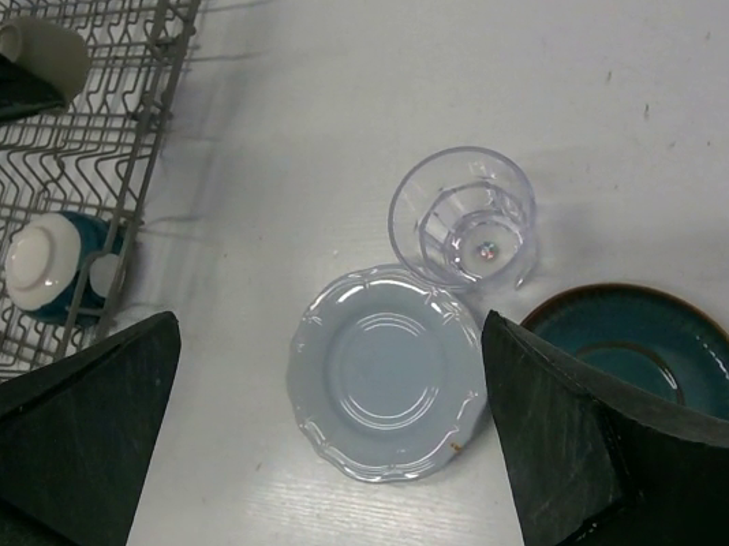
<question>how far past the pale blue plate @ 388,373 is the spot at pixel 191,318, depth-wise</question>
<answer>82 mm</answer>
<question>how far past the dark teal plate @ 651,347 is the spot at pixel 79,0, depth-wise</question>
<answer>312 mm</answer>
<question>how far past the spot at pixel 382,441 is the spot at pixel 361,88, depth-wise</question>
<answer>72 mm</answer>
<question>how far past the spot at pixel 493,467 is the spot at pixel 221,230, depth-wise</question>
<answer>129 mm</answer>
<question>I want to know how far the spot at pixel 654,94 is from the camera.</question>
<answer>360 mm</answer>
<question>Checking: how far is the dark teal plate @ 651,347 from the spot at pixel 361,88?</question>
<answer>297 mm</answer>
